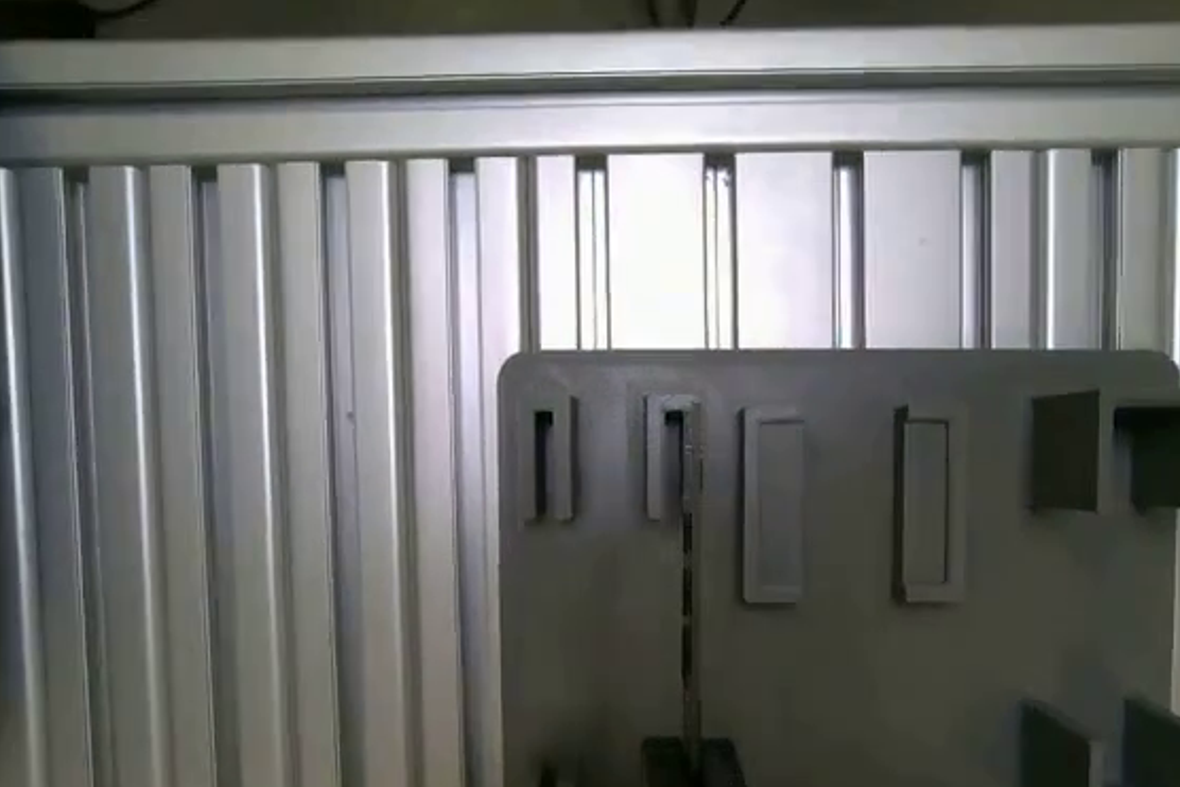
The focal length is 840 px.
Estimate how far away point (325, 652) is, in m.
0.263
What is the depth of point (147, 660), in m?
0.263
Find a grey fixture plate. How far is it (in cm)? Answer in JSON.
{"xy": [869, 703], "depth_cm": 25.5}
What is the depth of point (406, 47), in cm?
25.5
